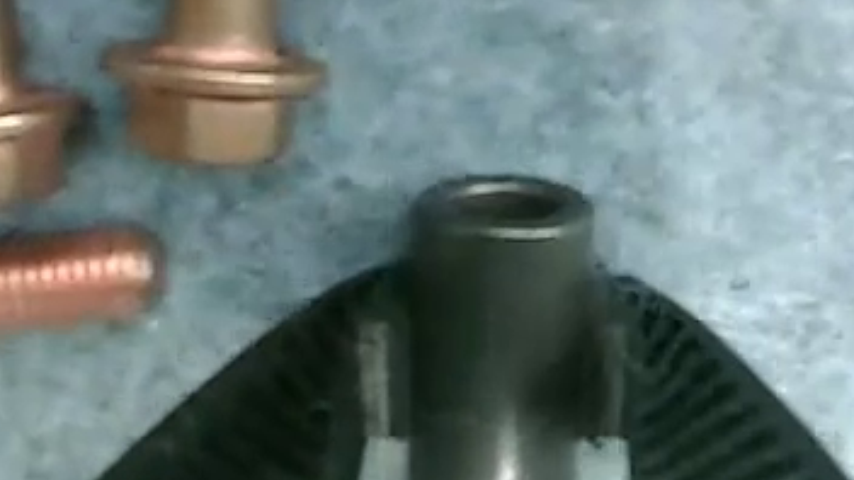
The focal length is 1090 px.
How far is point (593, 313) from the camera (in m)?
0.112
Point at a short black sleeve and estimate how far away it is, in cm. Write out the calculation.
Pixel: (500, 258)
Edges: (367, 363), (619, 363)
Span in the image = 619 − 367 = 252 px
True span ≈ 2.5 cm
Distance from the camera = focal length × true span ÷ span in the image = 1090 × 2.5 ÷ 252 = 10.8 cm
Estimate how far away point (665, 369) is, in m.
0.104
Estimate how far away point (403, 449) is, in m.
0.125
